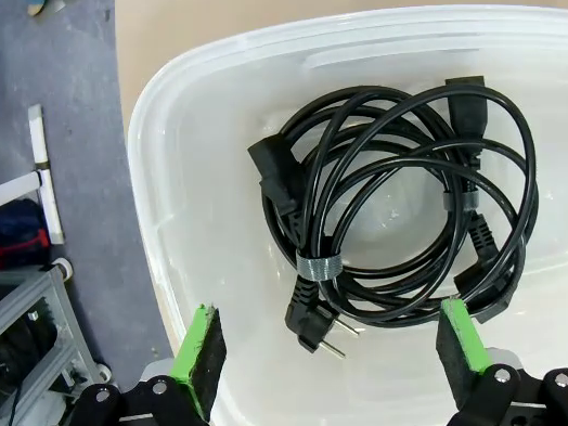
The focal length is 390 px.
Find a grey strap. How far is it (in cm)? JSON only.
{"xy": [315, 269], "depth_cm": 19.9}
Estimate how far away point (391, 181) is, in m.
0.243
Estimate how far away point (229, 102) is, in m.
0.183
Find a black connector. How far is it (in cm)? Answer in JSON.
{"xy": [282, 182], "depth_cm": 20.2}
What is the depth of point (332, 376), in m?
0.237
